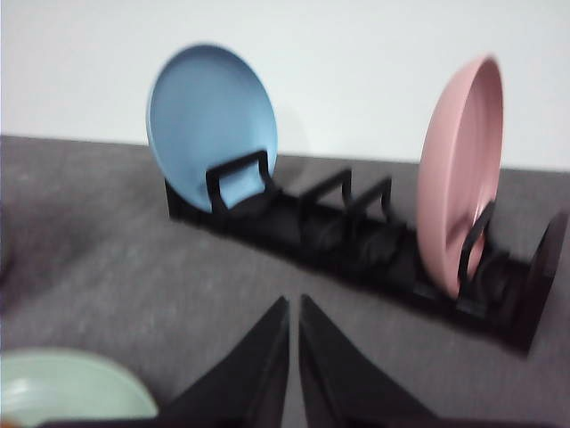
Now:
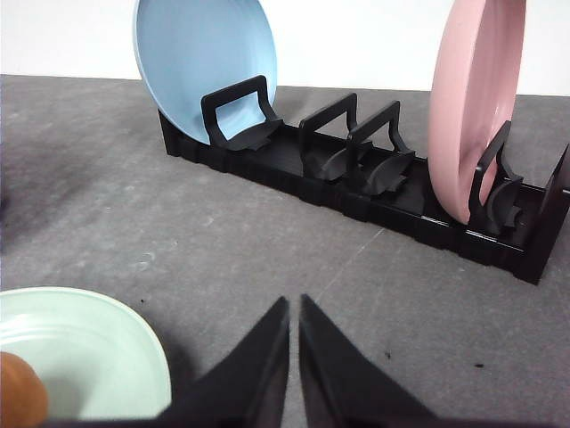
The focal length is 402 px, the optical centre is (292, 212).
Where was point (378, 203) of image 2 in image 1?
[372, 274]
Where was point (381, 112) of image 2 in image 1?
[374, 186]
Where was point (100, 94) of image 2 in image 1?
[108, 159]
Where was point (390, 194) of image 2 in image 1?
[383, 266]
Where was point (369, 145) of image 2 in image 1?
[362, 217]
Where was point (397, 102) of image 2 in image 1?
[389, 177]
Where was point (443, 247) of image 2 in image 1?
[435, 318]
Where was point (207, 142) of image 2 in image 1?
[209, 210]
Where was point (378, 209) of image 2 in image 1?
[371, 279]
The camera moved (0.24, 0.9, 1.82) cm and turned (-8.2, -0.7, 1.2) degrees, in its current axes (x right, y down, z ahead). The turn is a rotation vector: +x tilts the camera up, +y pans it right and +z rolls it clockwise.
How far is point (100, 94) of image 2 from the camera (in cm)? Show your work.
Match in image 1: (108, 159)
Lens distortion: small
With the camera's turn undone = (108, 159) rotated by (8.2, 0.7, -1.2) degrees = (107, 103)
Parallax in y = 103 - 94 = 9 px, too small to triangulate
Depth: about 67.0 cm
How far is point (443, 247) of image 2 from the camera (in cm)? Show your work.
Match in image 1: (435, 318)
Lens distortion: small
With the camera's turn undone = (435, 318) rotated by (8.2, 0.7, -1.2) degrees = (438, 256)
Parallax in y = 256 - 247 = 9 px, too small to triangulate
Depth: about 32.8 cm
